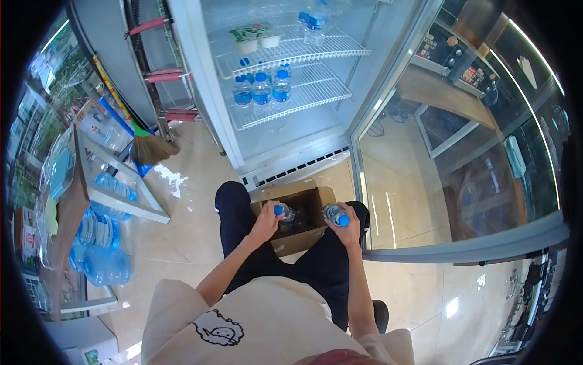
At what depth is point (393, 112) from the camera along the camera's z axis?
138.6 cm

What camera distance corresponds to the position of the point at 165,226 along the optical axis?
96.8 cm

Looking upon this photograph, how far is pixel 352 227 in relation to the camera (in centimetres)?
54.0

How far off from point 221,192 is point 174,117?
66.2 cm

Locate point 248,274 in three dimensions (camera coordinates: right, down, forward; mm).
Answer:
(-123, 275, 498)

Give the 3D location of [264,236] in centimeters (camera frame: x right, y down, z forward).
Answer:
(-7.7, 16.2, 53.9)

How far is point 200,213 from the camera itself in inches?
40.80

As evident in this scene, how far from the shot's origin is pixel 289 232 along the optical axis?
105.4 centimetres

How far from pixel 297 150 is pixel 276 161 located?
11.3 cm

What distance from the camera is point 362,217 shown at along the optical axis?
63.1cm

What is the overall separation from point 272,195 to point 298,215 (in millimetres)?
360

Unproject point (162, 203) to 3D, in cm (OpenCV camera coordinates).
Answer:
(-85.1, 14.3, 102.0)

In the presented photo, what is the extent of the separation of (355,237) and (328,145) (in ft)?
1.640

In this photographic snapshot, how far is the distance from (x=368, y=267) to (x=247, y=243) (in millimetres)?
817

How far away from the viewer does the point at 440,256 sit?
304 millimetres

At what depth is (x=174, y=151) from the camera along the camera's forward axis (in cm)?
113.3

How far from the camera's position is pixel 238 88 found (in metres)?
0.507
